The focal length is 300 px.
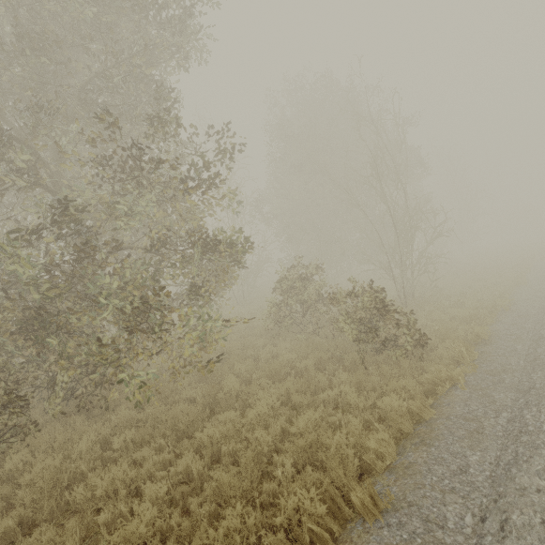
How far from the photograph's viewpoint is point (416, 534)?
10.3ft

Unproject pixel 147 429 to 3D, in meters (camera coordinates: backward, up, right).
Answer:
(-6.04, -3.19, -2.52)

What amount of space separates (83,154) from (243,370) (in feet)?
30.0

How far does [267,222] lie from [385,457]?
20.4m

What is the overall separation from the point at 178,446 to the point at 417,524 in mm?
4671

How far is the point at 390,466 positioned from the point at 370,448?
0.43 metres

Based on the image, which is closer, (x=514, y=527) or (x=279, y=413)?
(x=514, y=527)

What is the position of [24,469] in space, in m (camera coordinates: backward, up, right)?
(-5.55, -3.67, -4.58)

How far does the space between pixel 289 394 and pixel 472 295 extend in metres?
11.2

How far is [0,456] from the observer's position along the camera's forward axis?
6152mm

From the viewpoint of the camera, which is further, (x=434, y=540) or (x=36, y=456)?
(x=36, y=456)

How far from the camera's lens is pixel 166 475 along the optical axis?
512 centimetres

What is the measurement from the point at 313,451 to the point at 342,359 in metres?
4.50

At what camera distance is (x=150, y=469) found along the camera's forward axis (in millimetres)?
5162

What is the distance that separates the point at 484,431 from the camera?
15.2ft

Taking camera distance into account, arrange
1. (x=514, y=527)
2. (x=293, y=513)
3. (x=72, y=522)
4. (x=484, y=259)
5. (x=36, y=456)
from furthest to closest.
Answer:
1. (x=484, y=259)
2. (x=36, y=456)
3. (x=72, y=522)
4. (x=293, y=513)
5. (x=514, y=527)

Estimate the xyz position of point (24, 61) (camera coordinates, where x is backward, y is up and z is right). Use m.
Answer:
(-8.00, 5.41, -6.35)

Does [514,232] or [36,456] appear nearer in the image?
[36,456]

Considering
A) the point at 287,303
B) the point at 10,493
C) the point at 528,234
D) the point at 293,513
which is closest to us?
the point at 293,513

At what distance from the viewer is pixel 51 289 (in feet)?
20.8

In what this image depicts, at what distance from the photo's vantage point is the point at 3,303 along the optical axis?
7.40 m

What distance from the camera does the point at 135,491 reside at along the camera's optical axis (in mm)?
4852

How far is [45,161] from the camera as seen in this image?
8.37 metres
